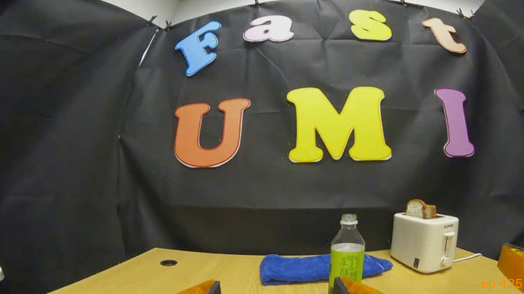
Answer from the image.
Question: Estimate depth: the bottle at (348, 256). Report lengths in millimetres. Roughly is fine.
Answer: 294

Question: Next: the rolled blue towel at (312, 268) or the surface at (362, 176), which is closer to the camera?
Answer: rolled blue towel at (312, 268)

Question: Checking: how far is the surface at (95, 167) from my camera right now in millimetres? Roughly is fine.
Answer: 752

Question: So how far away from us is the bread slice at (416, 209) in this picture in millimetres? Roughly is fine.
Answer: 495

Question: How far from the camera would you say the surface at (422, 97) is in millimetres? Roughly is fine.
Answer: 681

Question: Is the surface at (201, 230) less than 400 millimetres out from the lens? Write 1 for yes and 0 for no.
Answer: 0

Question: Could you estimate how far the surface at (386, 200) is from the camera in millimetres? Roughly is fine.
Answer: 629

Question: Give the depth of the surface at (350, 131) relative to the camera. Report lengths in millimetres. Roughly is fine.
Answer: 717

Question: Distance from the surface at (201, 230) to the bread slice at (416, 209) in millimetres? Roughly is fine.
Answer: 693

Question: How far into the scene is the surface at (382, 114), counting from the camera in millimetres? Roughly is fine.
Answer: 704

